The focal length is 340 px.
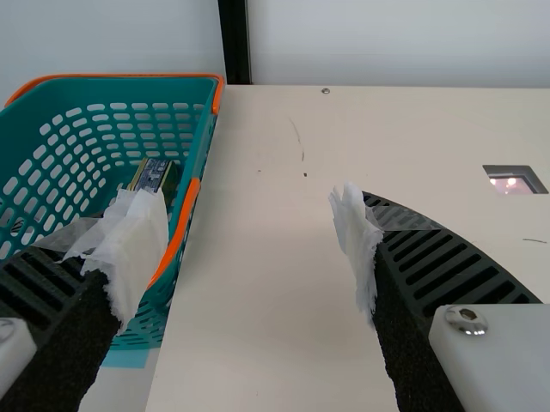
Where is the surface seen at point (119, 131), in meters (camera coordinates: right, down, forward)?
(-0.269, -0.117, 0.573)

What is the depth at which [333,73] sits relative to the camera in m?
0.61

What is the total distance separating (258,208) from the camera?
39.5 cm

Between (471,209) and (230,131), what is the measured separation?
0.33m

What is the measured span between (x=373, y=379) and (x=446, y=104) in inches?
17.55

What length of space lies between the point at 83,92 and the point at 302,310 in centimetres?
47.3

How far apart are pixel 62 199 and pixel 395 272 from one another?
55.3cm

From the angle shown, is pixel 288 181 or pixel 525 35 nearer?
pixel 288 181

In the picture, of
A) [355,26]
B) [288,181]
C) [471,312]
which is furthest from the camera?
[355,26]

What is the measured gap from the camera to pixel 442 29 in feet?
1.81

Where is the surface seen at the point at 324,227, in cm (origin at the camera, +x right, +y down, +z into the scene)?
(5.5, 3.1, 37.6)

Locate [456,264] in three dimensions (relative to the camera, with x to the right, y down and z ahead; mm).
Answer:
(47, 17, 87)

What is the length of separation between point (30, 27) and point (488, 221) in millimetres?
764

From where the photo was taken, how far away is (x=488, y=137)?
0.48m

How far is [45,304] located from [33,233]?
0.45m

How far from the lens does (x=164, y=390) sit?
10.61 inches

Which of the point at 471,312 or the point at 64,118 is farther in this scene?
the point at 64,118

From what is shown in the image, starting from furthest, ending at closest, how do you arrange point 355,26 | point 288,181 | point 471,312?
1. point 355,26
2. point 288,181
3. point 471,312

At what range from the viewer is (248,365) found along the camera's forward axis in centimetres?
28.2

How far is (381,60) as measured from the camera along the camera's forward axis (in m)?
0.59

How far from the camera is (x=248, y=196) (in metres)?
0.41

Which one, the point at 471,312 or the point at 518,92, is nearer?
the point at 471,312

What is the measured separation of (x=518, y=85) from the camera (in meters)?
0.61
